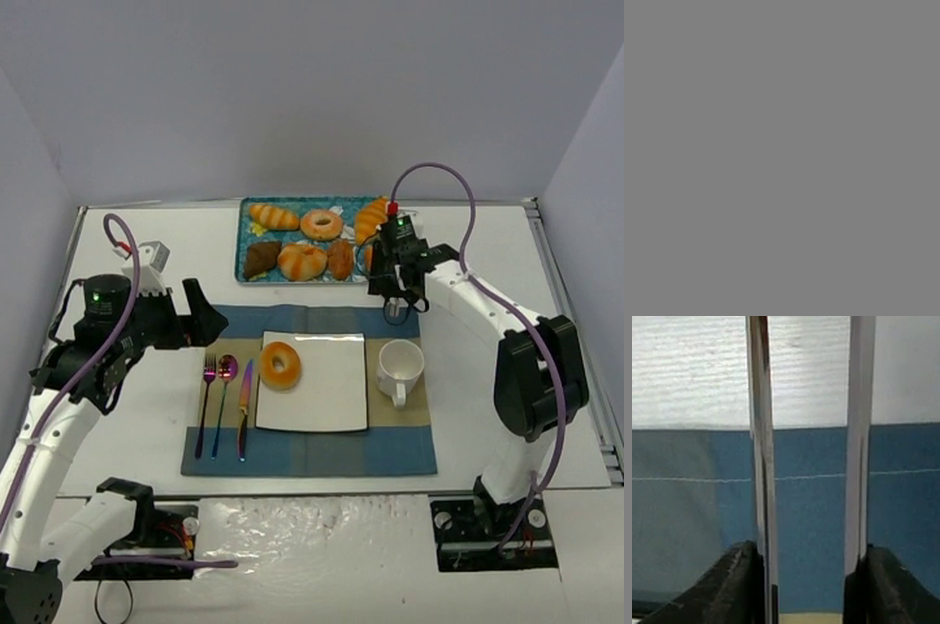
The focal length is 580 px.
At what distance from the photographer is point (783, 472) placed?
0.243m

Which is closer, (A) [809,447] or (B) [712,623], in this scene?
(B) [712,623]

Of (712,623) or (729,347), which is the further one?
(729,347)

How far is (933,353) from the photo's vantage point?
0.751 feet

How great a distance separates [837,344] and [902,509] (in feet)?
0.237

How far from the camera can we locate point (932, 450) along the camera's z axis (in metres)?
0.233

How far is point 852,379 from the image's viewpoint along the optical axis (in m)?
0.235

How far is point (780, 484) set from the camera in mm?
244

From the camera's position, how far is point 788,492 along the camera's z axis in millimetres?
244

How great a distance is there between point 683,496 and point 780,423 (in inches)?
2.08

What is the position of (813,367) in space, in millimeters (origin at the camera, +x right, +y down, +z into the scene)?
(12, -42, 237)

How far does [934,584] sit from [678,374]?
0.457ft

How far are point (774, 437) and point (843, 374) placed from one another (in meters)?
0.039

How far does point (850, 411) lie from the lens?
23.7 cm

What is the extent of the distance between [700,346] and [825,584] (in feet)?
0.372

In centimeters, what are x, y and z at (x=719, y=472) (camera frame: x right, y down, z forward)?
(-2.8, 0.1, 24.8)

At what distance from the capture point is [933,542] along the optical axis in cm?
23.8

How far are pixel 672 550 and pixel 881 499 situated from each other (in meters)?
0.094

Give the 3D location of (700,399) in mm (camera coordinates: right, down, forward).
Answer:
(-36, -30, 247)

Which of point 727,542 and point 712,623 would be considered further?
point 727,542

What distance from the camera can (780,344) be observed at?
23.7 cm
